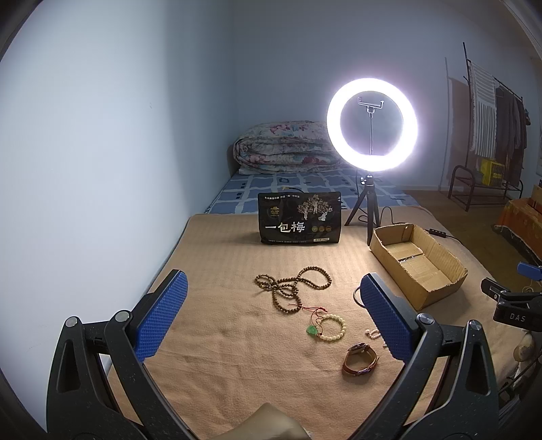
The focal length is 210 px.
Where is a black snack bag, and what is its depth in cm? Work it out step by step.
Location: (300, 218)
Edge pixels: (258, 217), (340, 217)
Size in pixels = 340 − 258 = 82 px
Actual size ≈ 23.8 cm
Distance = focal length × actual size / size in pixels = 210 × 23.8 / 82 = 61.0 cm
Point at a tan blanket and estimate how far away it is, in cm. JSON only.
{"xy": [220, 264], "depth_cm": 53.5}
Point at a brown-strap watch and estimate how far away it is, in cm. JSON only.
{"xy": [359, 361], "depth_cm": 26.8}
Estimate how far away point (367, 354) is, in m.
0.277
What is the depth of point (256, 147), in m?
1.269
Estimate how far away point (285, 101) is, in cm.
152.2
